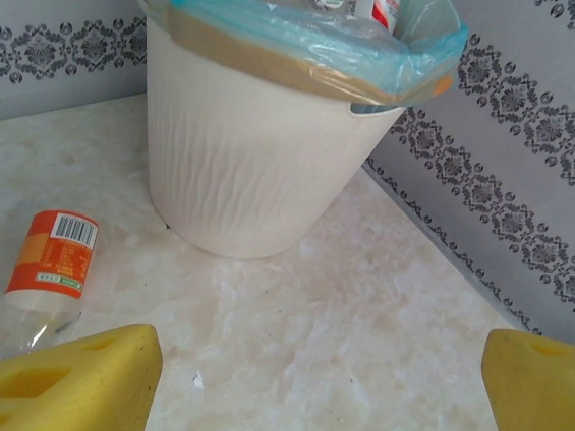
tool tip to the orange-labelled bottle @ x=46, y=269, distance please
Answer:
32.6 centimetres.
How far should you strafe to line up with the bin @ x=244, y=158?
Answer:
6.2 centimetres to the left.
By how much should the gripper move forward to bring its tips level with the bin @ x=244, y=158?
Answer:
23.6 centimetres.
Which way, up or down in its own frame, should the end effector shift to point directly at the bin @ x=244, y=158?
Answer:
Down.
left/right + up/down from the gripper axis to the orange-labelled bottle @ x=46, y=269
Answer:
22.8 centimetres to the left, then 12.3 centimetres down.
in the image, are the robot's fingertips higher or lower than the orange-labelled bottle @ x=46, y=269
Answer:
Lower.
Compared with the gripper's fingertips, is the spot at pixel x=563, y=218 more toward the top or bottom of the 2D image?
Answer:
Top.
